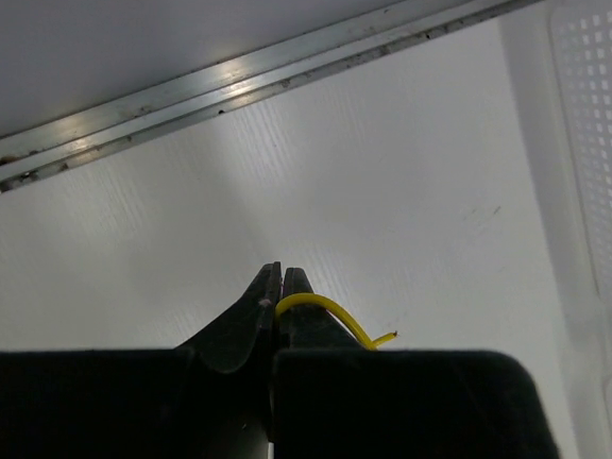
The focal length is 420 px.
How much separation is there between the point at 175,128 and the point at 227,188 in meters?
0.056

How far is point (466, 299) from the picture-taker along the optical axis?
0.368 meters

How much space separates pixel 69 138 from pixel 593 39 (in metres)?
0.357

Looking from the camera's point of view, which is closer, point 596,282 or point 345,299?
point 345,299

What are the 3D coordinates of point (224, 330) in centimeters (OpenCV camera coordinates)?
(-1.7, 2.1, 8.7)

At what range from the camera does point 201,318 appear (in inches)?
12.63

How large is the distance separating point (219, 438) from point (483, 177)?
339 millimetres

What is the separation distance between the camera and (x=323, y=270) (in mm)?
333

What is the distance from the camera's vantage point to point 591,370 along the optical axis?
1.366 ft

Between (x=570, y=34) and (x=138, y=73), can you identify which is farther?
(x=570, y=34)

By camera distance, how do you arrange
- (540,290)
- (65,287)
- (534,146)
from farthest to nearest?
(540,290), (534,146), (65,287)

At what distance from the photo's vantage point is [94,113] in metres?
0.281

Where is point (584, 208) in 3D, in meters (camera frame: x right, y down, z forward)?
(0.240, -0.018, 0.358)

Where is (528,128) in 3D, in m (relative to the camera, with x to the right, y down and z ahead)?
(0.184, -0.084, 0.343)

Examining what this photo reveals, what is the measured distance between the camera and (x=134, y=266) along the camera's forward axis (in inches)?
11.88

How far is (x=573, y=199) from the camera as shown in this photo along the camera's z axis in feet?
1.194

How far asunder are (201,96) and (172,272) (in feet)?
0.426

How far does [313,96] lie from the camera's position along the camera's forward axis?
0.302 metres

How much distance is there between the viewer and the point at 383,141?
0.320 metres

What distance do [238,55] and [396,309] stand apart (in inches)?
9.33

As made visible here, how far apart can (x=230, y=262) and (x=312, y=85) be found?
145 mm

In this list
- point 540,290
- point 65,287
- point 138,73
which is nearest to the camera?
point 138,73

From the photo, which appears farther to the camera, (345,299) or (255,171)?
(345,299)
